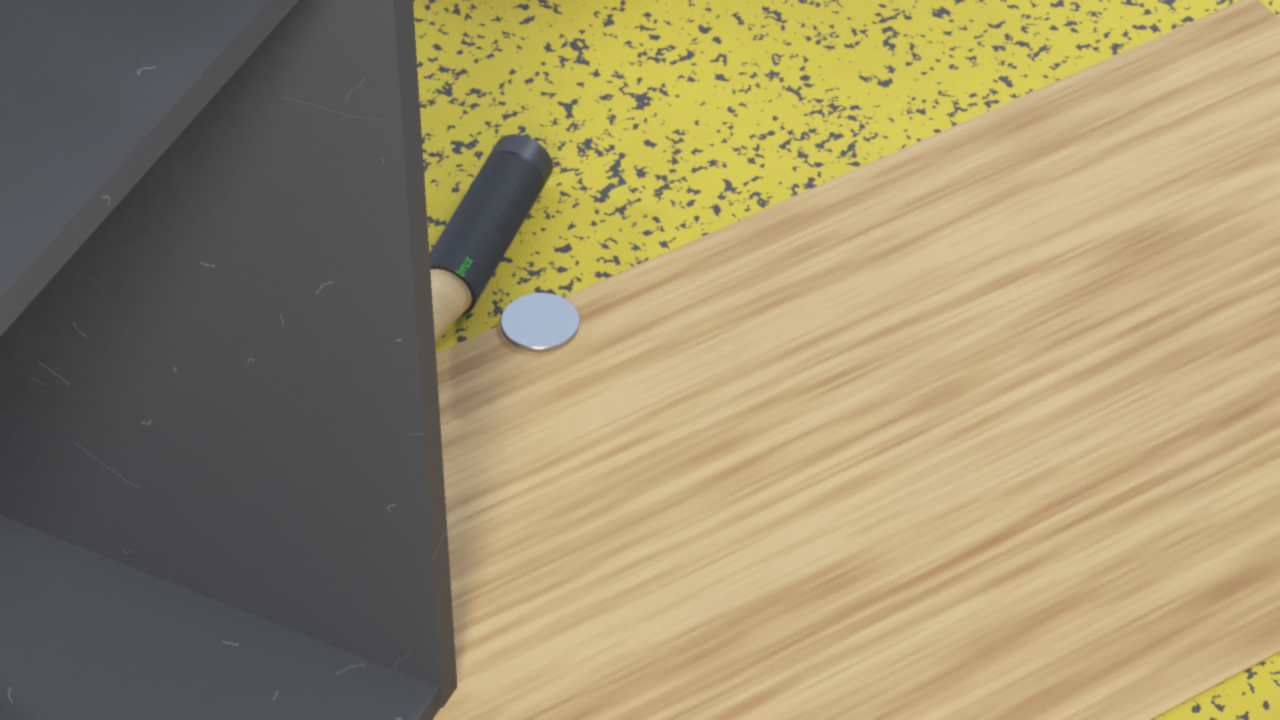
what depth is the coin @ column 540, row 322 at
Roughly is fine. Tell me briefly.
That's 96 centimeters.

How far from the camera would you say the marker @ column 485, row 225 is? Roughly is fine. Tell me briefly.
97 centimeters.

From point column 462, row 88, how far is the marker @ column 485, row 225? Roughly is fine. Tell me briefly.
Just about 8 centimeters.

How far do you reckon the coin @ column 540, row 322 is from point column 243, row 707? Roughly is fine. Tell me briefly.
~16 centimeters

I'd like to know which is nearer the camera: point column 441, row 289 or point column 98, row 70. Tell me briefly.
Point column 98, row 70 sits closer.

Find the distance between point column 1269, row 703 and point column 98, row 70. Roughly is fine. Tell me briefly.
Somewhere around 37 centimeters.

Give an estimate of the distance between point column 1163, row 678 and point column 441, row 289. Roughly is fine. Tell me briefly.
That's roughly 22 centimeters.

